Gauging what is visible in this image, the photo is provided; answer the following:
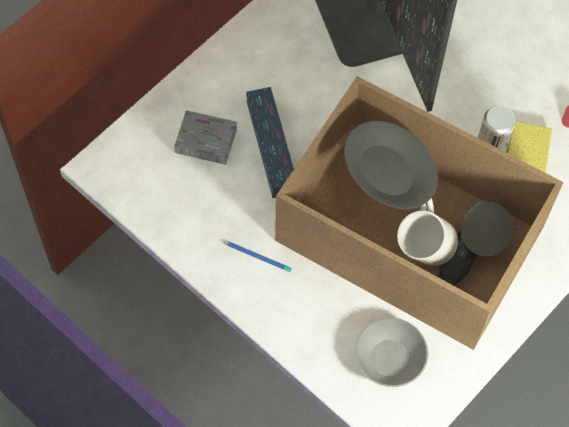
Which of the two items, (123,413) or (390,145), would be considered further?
(390,145)

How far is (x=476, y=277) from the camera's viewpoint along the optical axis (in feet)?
7.399

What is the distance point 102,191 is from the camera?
231.7cm

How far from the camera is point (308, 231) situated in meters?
2.175

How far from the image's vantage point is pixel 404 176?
219.2 cm

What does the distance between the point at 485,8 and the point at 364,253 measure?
0.628 meters

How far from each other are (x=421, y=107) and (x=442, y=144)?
7.04 inches

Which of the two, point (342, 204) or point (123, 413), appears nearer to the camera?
point (123, 413)

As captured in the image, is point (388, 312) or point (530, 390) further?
point (530, 390)

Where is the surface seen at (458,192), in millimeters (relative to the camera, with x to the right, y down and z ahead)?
(300, -36, 2324)

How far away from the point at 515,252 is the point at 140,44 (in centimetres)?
80.9

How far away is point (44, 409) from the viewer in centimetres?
249.1

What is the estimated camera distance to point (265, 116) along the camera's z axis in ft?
7.692

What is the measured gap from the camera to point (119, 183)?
2.324 m

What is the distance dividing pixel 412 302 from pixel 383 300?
0.071m

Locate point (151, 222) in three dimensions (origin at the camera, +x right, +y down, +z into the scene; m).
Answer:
(-0.227, 0.016, 2.292)

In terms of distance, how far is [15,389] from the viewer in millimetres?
2601
